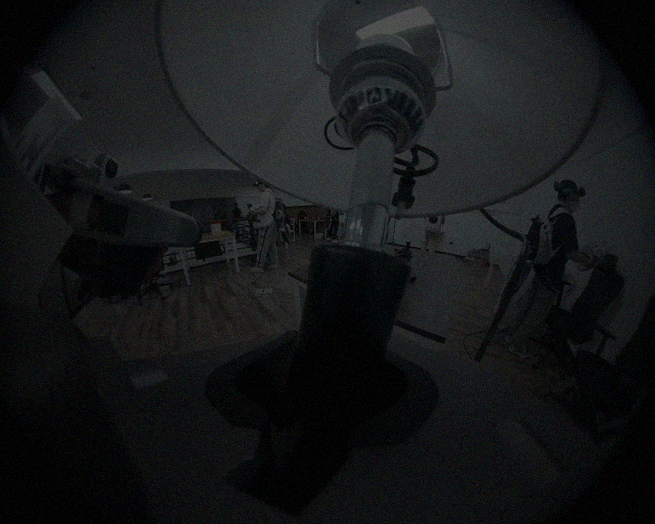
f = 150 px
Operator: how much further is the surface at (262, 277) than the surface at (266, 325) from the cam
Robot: Approximately 1.06 m.
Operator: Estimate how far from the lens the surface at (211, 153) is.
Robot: Approximately 2.38 m.
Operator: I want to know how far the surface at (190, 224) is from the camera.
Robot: Approximately 0.09 m.
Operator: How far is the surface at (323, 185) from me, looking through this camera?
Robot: Approximately 0.15 m.
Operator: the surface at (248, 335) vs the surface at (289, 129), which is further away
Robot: The surface at (248, 335).
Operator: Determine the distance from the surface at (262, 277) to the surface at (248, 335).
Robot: Approximately 1.31 m.
